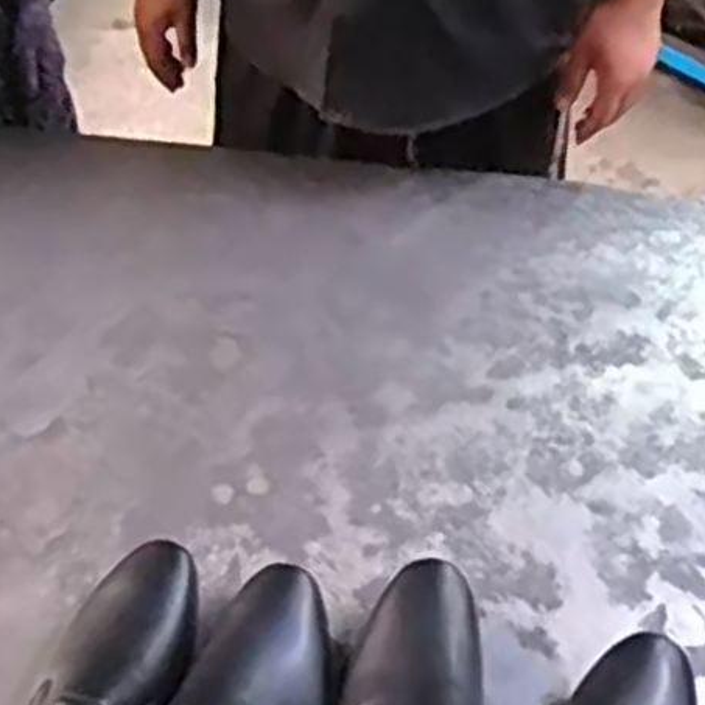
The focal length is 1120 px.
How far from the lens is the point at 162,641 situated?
0.779 metres

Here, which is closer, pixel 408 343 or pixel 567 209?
pixel 408 343

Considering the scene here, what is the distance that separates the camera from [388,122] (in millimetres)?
1245

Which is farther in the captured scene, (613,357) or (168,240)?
(168,240)

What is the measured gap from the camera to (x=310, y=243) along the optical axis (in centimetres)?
119.1

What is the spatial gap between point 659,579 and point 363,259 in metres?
0.453

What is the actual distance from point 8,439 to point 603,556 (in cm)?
52.2

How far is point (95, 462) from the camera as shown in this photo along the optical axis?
0.967 meters

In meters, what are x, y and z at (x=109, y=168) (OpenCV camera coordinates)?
(-0.284, -0.214, 1.306)

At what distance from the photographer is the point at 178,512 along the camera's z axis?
36.34 inches

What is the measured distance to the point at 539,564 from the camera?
902 mm

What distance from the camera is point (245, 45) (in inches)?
52.24

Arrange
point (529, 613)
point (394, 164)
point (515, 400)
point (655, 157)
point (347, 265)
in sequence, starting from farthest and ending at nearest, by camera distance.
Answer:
point (655, 157) > point (394, 164) > point (347, 265) > point (515, 400) > point (529, 613)

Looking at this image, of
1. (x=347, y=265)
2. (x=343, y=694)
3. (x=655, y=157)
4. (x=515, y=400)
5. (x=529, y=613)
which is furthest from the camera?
(x=655, y=157)

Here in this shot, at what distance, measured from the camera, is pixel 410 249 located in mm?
1193

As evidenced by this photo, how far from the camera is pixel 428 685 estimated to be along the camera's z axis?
76.8 centimetres

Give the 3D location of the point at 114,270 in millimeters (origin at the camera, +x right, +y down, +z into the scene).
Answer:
(-250, -86, 1167)

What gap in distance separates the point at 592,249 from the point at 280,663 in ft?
1.984

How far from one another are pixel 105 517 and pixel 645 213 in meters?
0.686

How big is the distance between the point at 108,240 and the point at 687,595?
684 mm

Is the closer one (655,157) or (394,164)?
(394,164)

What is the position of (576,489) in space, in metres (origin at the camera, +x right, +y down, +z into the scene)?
(0.190, 0.117, 0.960)

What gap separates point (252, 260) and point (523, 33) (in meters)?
0.385
